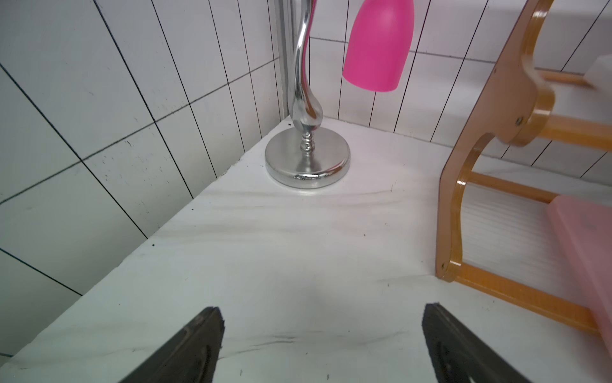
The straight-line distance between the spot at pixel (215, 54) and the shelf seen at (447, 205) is 40 centimeters.
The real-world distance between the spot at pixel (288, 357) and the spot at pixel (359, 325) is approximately 7 centimeters.
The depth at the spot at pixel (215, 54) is 34 centimeters.
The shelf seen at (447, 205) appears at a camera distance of 27 centimeters.
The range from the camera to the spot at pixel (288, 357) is 18 centimeters.
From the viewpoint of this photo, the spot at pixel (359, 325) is 20 centimeters away.
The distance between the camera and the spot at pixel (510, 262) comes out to 25 centimeters.
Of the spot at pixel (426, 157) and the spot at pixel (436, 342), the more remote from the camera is the spot at pixel (426, 157).
